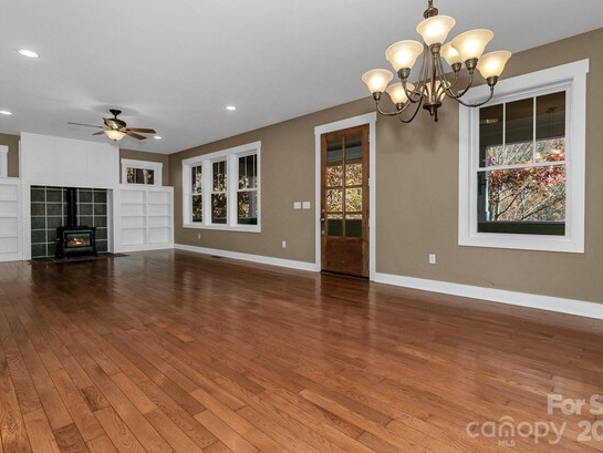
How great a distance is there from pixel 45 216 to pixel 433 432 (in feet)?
29.1

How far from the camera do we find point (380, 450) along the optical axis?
4.52 ft

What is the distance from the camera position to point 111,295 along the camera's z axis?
4.06 metres

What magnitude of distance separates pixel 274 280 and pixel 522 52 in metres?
4.11

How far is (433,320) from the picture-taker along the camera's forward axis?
3034 mm

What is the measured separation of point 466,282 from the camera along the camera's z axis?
12.7 ft

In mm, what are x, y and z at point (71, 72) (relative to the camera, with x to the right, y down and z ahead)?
(-2789, -1868, 3974)

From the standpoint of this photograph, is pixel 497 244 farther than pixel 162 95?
No

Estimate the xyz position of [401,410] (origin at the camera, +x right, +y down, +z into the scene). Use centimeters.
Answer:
(51, 94, 166)

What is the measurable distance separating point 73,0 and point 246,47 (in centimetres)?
145

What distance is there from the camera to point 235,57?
357 cm

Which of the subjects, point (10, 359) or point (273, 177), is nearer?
point (10, 359)

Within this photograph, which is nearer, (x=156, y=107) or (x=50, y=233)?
(x=156, y=107)

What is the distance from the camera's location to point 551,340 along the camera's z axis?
254cm

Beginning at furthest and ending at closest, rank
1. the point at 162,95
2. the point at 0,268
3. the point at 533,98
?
the point at 0,268, the point at 162,95, the point at 533,98

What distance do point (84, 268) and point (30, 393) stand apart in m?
4.83

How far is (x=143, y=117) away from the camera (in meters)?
5.88

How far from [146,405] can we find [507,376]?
210 centimetres

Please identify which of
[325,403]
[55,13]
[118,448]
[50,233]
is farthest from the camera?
[50,233]

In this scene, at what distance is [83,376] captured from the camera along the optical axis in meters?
2.03

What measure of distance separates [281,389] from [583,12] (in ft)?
12.7

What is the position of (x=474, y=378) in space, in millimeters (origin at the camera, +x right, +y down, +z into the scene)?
(1057, 926, 1973)

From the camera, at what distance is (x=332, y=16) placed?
9.22ft
